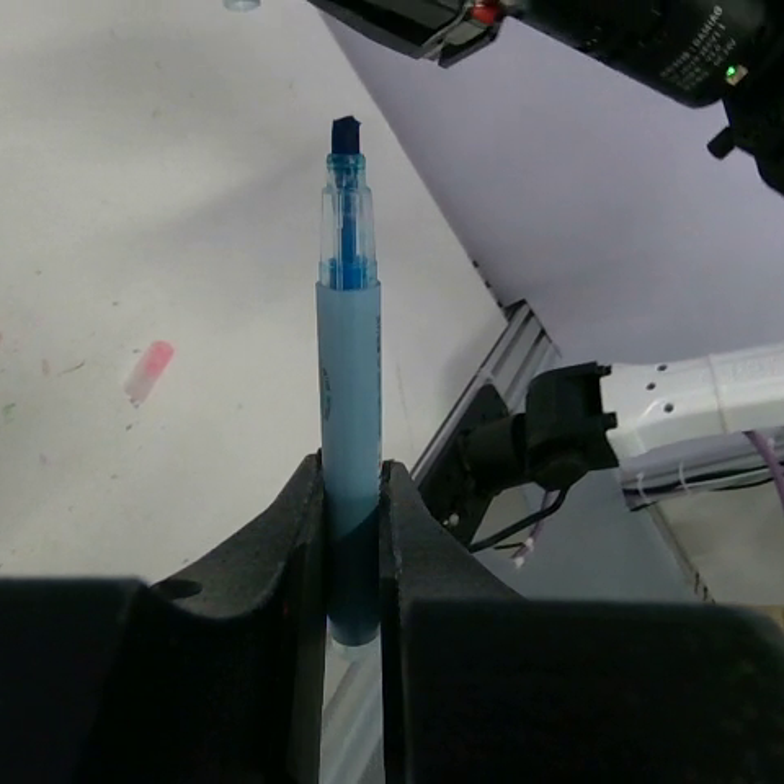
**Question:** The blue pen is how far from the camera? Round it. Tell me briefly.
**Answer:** The camera is separated from the blue pen by 10 cm.

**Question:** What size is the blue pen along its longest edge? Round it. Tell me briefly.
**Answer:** The span of the blue pen along its longest direction is 9 cm.

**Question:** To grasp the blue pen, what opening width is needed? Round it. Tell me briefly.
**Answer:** The true width of the blue pen is 1 cm.

